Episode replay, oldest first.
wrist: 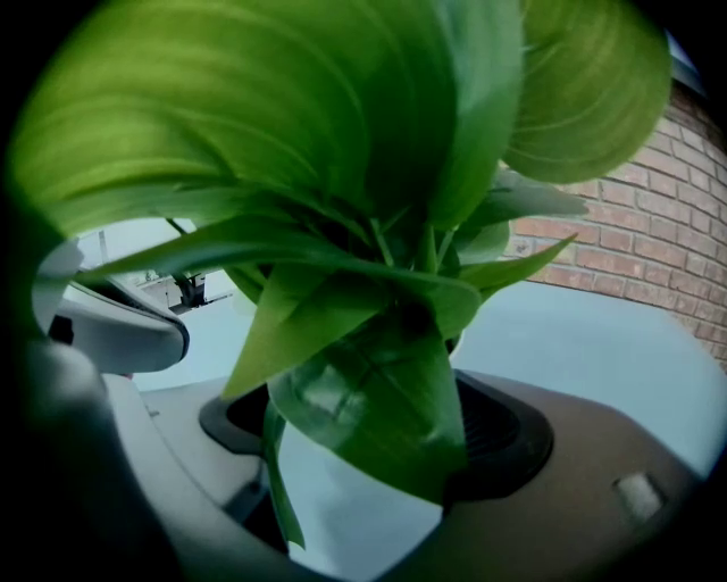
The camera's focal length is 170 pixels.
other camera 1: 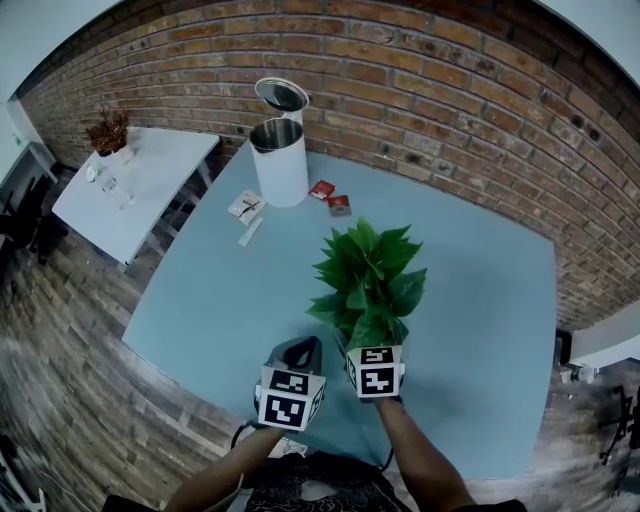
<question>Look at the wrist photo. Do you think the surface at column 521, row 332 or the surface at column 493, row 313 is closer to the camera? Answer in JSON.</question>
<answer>{"estimate": "surface at column 521, row 332"}</answer>
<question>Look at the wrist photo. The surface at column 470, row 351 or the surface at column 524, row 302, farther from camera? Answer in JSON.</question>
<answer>{"estimate": "surface at column 524, row 302"}</answer>
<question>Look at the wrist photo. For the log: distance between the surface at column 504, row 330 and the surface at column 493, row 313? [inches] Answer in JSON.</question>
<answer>{"estimate_in": 2.1}</answer>
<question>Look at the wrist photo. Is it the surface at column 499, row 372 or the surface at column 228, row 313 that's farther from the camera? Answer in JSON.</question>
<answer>{"estimate": "surface at column 228, row 313"}</answer>
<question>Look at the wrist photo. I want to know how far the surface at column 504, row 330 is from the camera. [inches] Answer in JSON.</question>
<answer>{"estimate_in": 8.0}</answer>
